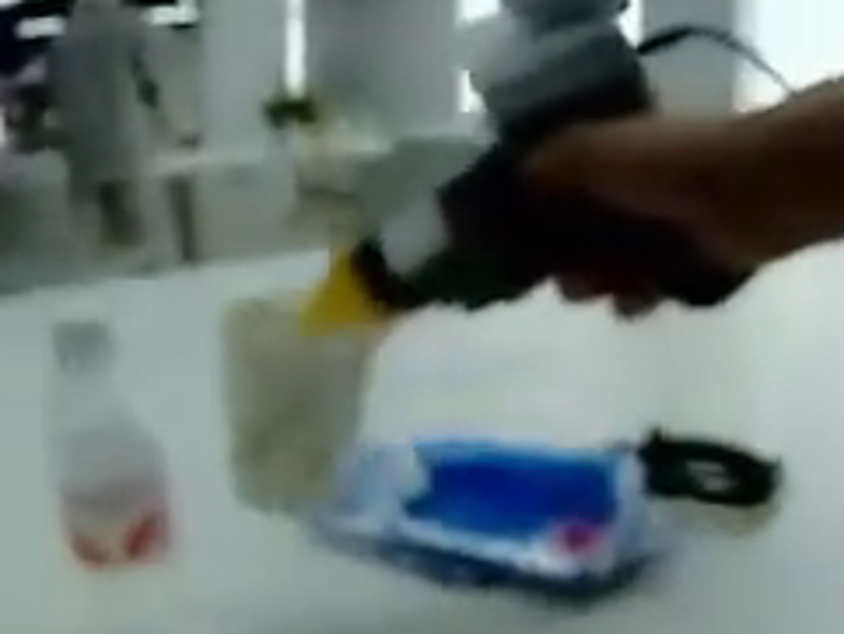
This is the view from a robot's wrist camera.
The Euclidean distance from the white paper cup near column 295, row 383 to the blue plastic packet near column 467, row 513 measures 16.5 cm.
The width across the white paper cup near column 295, row 383 works out to 6.0 cm.
The estimated depth of the white paper cup near column 295, row 383 from the camera is 31.1 cm.
